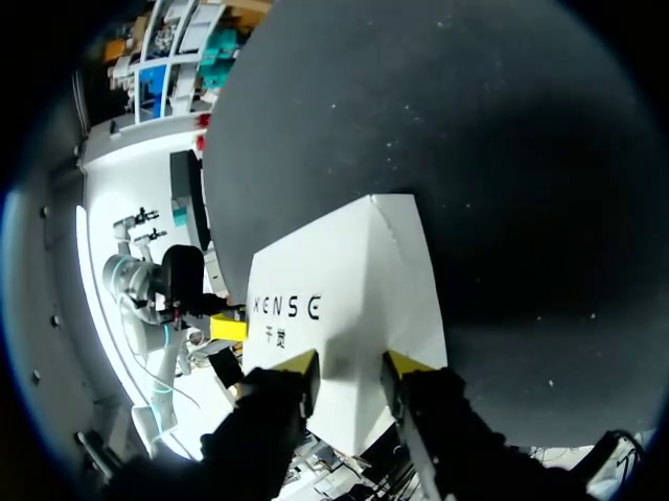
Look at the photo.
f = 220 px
What's the camera depth reading for the box at (355, 292)? Answer: 11.9 centimeters
depth from camera for point (257, 291) Answer: 22.8 centimeters
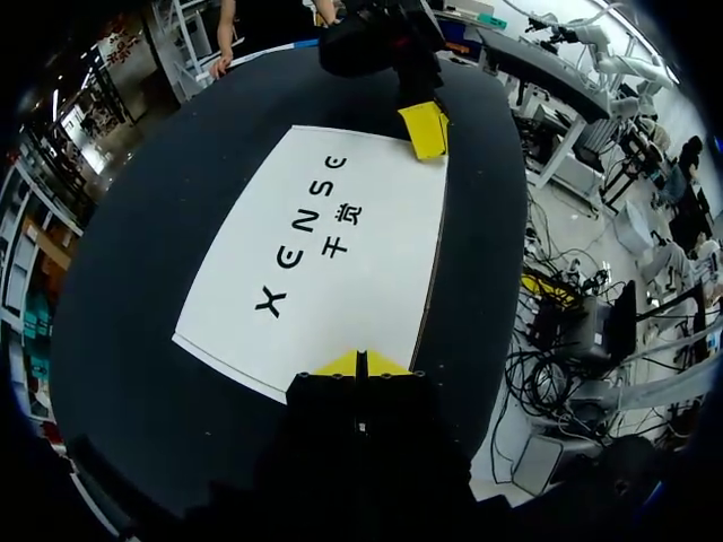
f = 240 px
What's the camera depth reading for point (201, 148)? Answer: 24.3 centimeters
depth from camera for point (542, 379) Answer: 64.6 centimeters
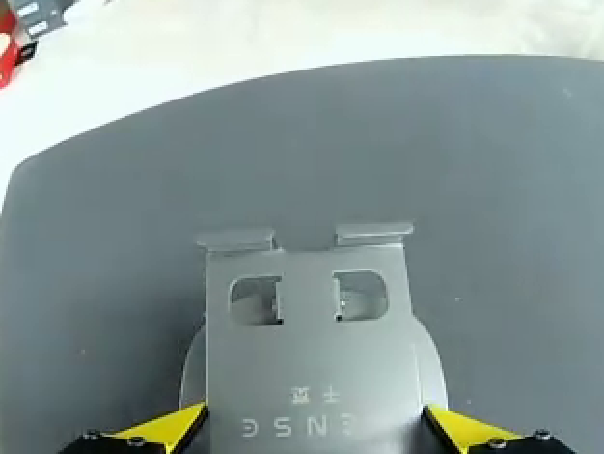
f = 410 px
What's the camera depth reading for the grey metal phone stand at (311, 391)? Answer: 9.6 centimeters
depth from camera for point (325, 362) Answer: 9.9 centimeters
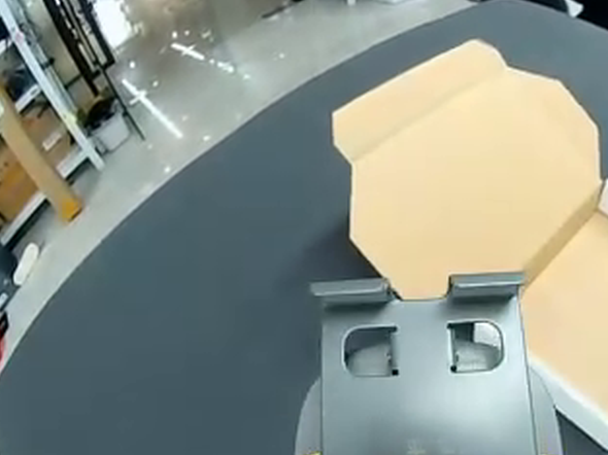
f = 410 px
What's the camera depth reading for the stand at (428, 442)? Answer: 8.3 centimeters
depth from camera for point (482, 228) Answer: 27.6 centimeters
